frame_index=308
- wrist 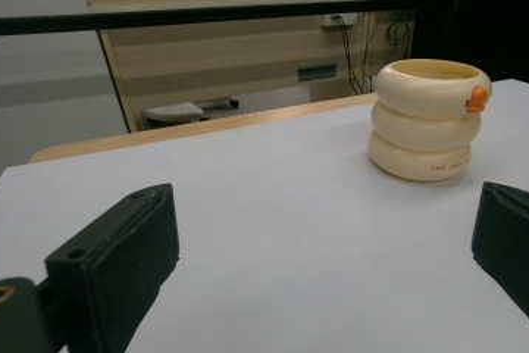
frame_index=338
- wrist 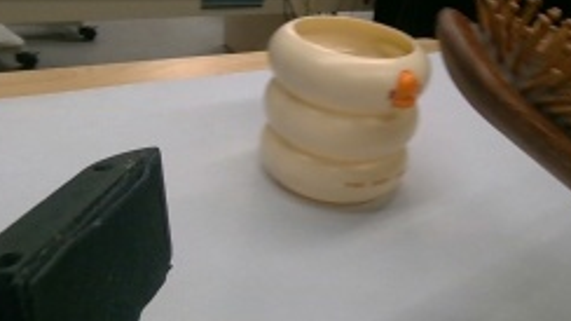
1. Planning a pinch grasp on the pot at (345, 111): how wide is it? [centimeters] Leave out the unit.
9.4
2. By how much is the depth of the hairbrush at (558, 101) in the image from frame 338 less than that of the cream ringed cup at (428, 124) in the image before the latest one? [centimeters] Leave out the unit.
9.2
